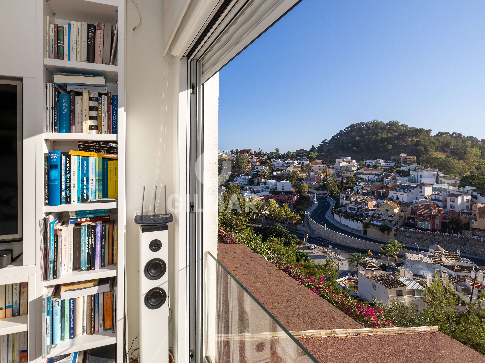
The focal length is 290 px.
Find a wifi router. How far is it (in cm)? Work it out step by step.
Position in the image: (153, 216)
Edge pixels: (139, 224), (165, 203)
Apparent size = sqrt((165 - 139)^2 + (224 - 203)^2) = 33 px
True size: about 17.4 cm
Depth = focal length * true size / apparent size = 290 * 17.4 / 33 = 152.9 cm
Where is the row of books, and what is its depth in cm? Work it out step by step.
Position in the image: (78, 311)
Edge pixels: (41, 332), (116, 290)
Apparent size = sqrt((116 - 41)^2 + (332 - 290)^2) = 86 px
True size: about 39.9 cm
Depth = focal length * true size / apparent size = 290 * 39.9 / 86 = 134.5 cm
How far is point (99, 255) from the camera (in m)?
1.375
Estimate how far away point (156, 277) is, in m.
1.431
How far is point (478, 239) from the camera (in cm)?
49.0
